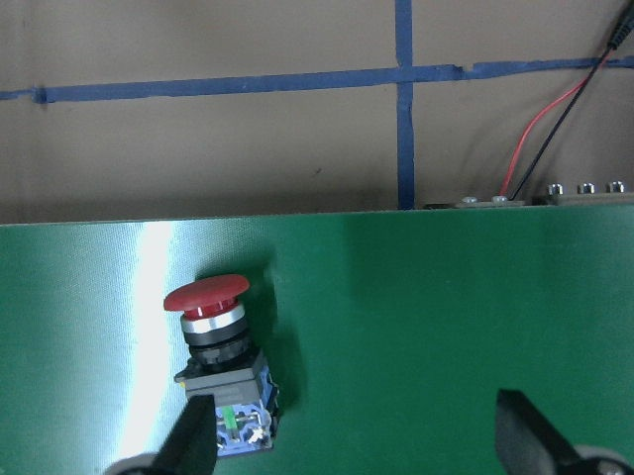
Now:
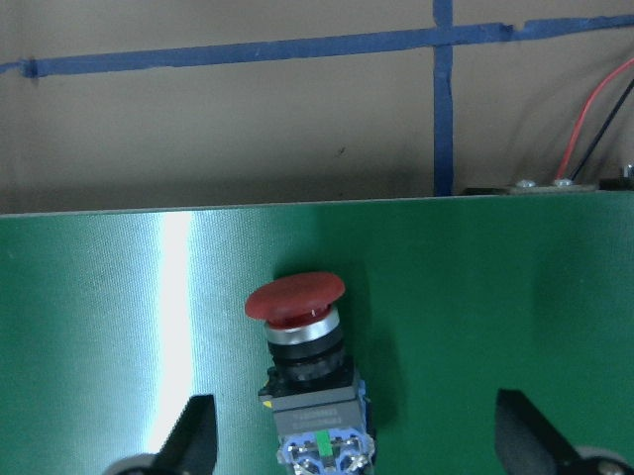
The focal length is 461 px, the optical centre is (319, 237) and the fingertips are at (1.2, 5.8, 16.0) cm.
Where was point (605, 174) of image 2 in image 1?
[540, 192]
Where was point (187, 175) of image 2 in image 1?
[179, 191]
